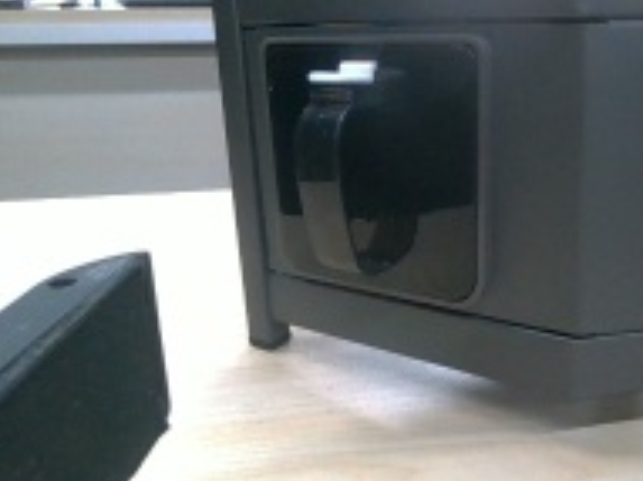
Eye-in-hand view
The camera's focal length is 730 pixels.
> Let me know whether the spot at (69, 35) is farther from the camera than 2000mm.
no
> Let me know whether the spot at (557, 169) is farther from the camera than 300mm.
no
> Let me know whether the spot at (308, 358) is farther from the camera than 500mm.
no
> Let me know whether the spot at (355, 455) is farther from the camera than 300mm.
no
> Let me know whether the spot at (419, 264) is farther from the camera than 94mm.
yes
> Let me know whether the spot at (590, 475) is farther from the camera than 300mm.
no
